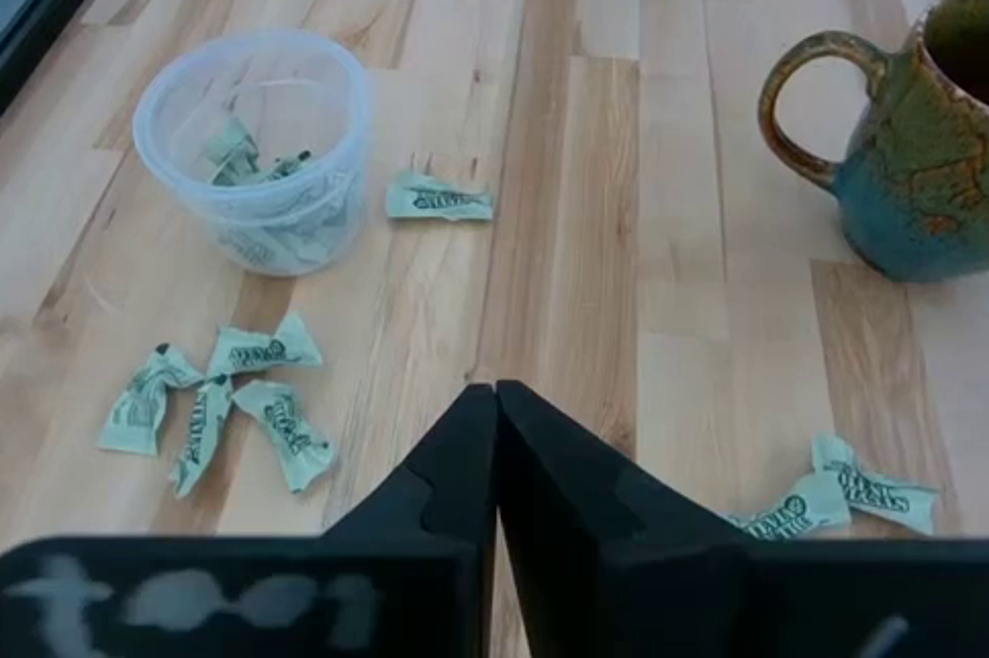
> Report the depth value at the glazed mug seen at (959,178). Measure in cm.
25.9 centimeters
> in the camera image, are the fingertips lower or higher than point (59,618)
higher
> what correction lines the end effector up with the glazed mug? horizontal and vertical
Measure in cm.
right by 19.5 centimeters, up by 1.1 centimeters
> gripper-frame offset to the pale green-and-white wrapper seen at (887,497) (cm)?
right by 17.2 centimeters, down by 11.3 centimeters, forward by 12.8 centimeters
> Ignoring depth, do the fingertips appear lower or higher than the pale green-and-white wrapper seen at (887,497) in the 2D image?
higher
